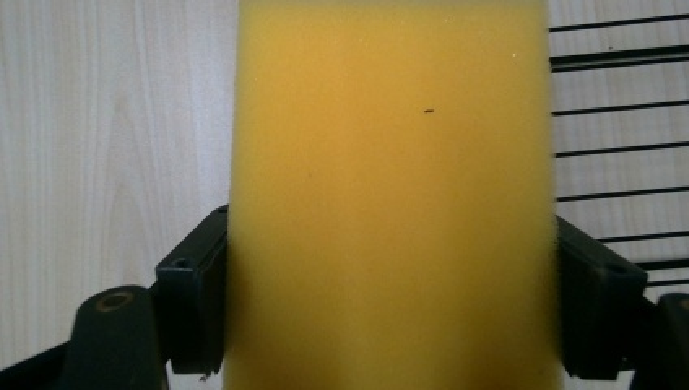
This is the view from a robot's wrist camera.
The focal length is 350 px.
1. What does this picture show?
A yellow, sponge-like block sits between two black gripper fingers above a pale wood-grain surface, with dark wire bars at the right.
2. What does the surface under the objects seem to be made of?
Pale wood or wood-look laminate
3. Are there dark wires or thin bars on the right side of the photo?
Yes, several thin dark bars run across the right side.
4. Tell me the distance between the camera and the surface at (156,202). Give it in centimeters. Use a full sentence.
From the viewpoint of this photo, the surface at (156,202) is 17.5 cm away.
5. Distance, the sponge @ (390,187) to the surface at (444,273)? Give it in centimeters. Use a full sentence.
As the crow flies, the sponge @ (390,187) to the surface at (444,273) is 1.8 cm.
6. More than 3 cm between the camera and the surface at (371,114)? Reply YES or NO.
YES.
